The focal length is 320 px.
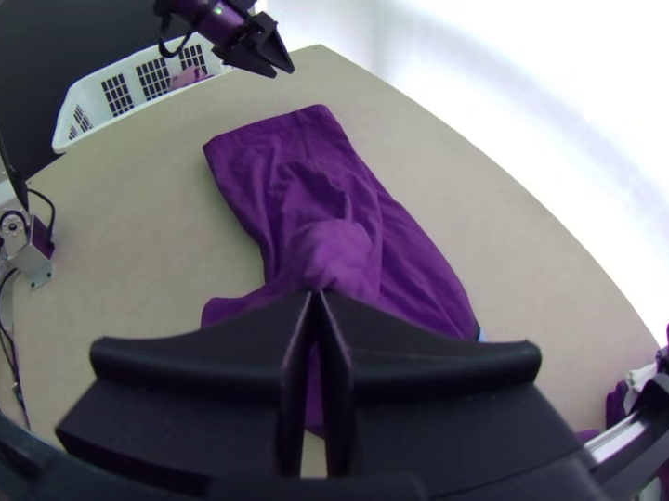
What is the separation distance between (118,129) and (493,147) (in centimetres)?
71.8

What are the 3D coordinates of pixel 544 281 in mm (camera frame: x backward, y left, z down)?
(-329, -257, 46)

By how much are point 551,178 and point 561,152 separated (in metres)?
0.052

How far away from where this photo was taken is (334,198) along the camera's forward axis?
353 millimetres

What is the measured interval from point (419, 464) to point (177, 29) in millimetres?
1682

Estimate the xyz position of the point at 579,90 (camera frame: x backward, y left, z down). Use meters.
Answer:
(-0.304, -0.349, -0.207)

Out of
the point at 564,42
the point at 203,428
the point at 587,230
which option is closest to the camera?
the point at 203,428

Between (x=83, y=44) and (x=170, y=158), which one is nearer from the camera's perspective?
(x=170, y=158)

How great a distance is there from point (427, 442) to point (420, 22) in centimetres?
62.5

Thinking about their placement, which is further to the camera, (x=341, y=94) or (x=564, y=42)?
(x=341, y=94)

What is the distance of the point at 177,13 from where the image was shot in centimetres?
28.1

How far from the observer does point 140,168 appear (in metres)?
0.429

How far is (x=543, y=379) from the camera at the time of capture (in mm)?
270

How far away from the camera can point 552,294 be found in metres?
0.320

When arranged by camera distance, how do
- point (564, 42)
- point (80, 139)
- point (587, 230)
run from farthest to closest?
point (80, 139) > point (587, 230) > point (564, 42)

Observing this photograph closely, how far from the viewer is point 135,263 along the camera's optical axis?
1.127 ft

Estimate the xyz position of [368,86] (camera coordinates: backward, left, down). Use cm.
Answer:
(-53.1, -6.6, -30.0)

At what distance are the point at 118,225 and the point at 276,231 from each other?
240 mm

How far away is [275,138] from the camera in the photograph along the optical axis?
43.1 cm

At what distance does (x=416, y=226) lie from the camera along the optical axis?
0.353m

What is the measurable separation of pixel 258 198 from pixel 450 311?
0.247 m

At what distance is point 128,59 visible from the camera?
68.9 centimetres

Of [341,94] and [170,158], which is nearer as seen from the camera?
[170,158]
